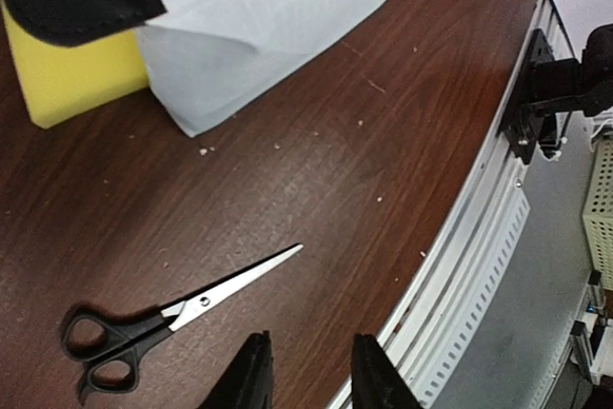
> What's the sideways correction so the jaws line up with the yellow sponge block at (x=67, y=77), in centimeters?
Left: 10.4 centimeters.
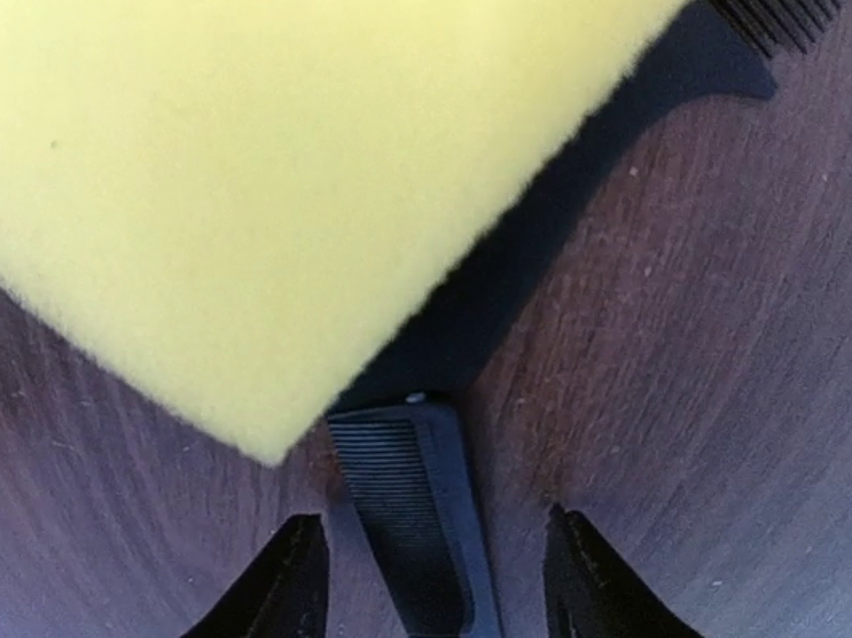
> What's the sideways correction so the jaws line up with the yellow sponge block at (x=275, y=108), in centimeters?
Left: 1.2 centimeters.
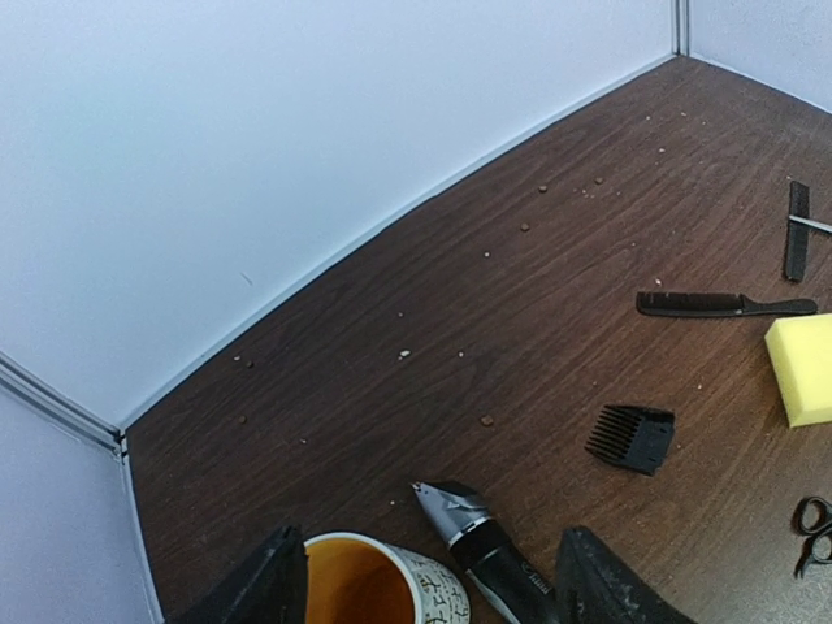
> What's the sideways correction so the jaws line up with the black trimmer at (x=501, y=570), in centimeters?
Right: 4.5 centimeters.
